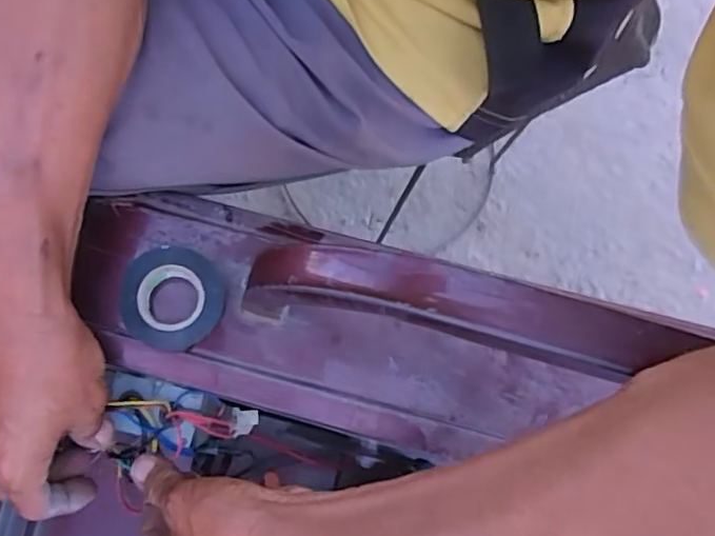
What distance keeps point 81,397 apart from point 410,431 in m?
0.186

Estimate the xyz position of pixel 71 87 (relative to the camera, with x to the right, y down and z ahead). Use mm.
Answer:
(-143, -90, 289)

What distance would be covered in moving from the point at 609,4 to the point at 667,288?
69.9 centimetres

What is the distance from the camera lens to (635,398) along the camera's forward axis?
0.259 m

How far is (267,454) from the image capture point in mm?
531

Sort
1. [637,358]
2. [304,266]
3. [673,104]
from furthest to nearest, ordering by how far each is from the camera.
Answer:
[673,104] → [304,266] → [637,358]

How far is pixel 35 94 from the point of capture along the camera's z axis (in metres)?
0.282

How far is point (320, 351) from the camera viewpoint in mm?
378

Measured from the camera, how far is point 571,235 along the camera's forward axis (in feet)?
3.335

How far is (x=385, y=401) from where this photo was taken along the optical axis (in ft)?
1.229

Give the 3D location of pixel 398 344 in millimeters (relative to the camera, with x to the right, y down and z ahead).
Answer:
(21, 46, 383)

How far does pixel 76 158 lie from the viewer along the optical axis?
0.992 feet

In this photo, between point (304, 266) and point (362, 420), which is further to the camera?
point (362, 420)

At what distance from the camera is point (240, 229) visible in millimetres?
386

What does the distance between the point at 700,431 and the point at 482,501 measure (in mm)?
81

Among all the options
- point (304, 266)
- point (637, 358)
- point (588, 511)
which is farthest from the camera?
point (304, 266)

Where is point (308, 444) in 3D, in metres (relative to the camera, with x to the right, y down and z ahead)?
(-0.046, 0.152, 0.541)

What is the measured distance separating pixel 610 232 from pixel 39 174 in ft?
2.981

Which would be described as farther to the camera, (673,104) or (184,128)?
(673,104)

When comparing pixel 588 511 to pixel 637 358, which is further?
pixel 637 358

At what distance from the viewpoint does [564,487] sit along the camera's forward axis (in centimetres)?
24.8

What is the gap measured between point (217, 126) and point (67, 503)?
0.244 metres

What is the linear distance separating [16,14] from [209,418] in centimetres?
27.7
